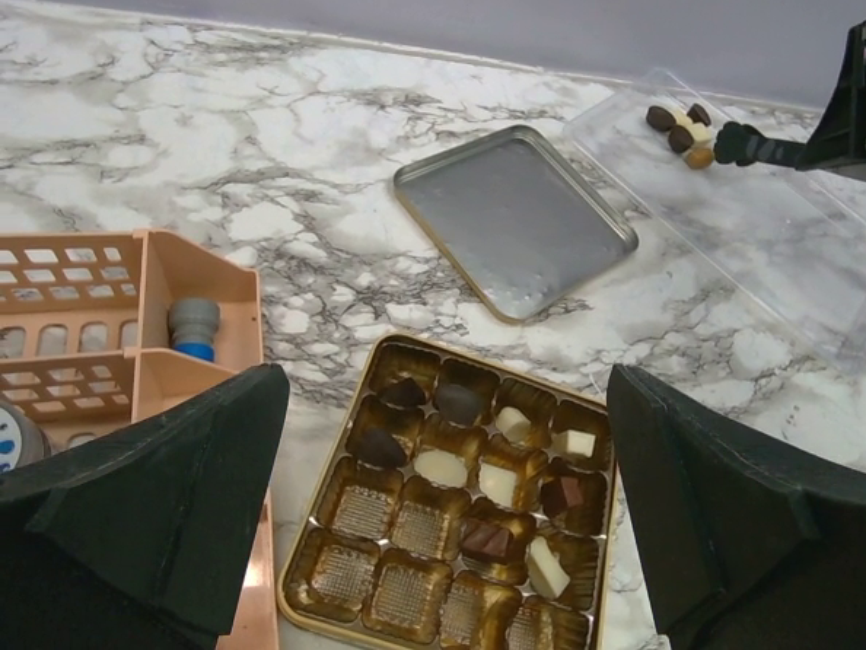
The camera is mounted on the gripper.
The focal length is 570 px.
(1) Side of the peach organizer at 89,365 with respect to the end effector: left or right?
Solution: Left
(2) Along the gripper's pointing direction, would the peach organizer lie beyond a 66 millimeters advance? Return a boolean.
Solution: True
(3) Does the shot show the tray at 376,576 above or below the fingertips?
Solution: Below
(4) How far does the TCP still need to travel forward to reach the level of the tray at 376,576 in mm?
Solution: 16 millimeters
